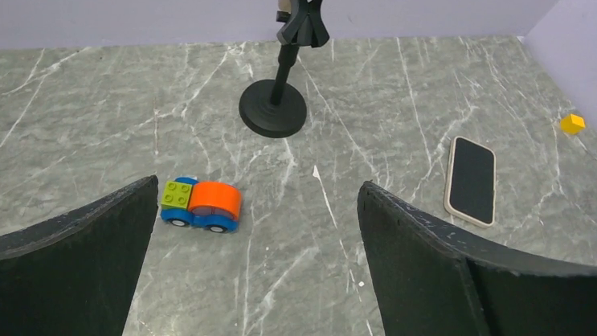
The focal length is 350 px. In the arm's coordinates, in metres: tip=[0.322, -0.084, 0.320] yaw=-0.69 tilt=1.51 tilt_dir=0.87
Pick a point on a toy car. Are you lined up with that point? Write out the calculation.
Toy car: at (199, 203)
Spot straight below the gripper: (218, 313)
Gap right in the image ≈ -0.035 m
Gap up in the image ≈ 0.110 m
Image right, in the arm's axes = (cos(yaw), sin(yaw)) = (cos(-0.69), sin(-0.69)) = (0.771, -0.637)
Image up, in the arm's axes = (-sin(yaw), cos(yaw)) = (0.637, 0.771)
Move = gap right × image right + gap up × image up = -0.035 × (0.771, -0.637) + 0.110 × (0.637, 0.771) = (0.043, 0.107) m
New position = tip + move = (0.322, -0.084) + (0.043, 0.107) = (0.365, 0.023) m
Distance to move = √(0.043² + 0.107²) = 0.115 m
Lined up (within 0.02 m)? 0.115 ≥ 0.02, so no
